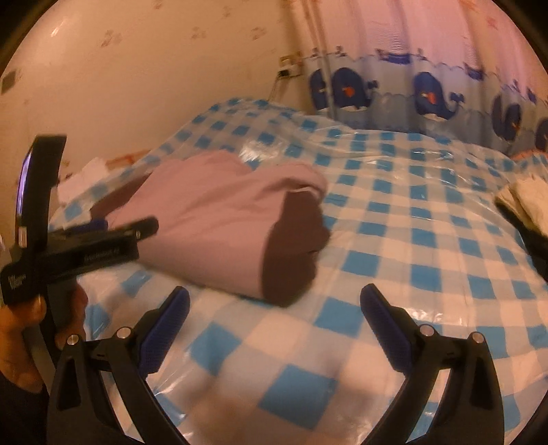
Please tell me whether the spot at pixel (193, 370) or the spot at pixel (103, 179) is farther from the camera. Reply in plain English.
The spot at pixel (103, 179) is further.
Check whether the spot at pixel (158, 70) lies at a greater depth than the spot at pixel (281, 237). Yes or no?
yes
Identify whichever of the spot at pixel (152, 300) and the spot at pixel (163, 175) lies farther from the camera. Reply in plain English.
The spot at pixel (163, 175) is further.
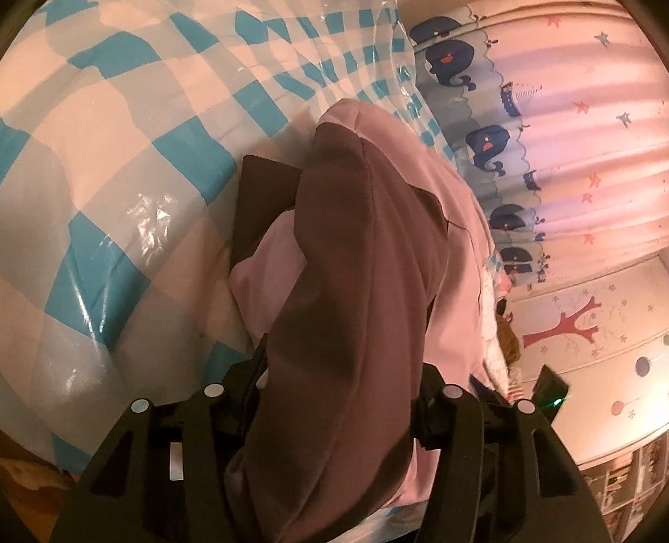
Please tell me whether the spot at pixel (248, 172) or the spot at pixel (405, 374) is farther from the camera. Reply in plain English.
The spot at pixel (248, 172) is further.
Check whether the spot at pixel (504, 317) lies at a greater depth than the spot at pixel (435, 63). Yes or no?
yes
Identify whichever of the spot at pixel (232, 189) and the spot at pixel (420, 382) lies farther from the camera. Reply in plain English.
The spot at pixel (232, 189) is further.
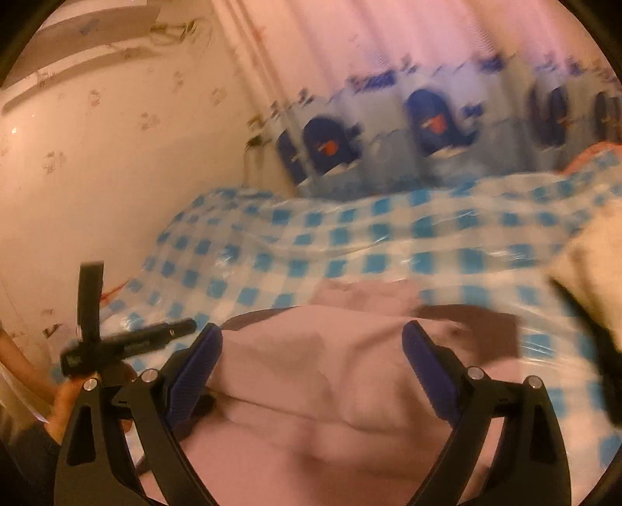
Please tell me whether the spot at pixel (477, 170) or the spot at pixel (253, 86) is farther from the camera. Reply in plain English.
The spot at pixel (253, 86) is further.
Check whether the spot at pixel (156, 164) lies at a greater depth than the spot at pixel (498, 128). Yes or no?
yes
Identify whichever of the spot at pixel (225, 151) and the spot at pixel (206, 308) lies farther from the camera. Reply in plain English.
The spot at pixel (225, 151) is further.
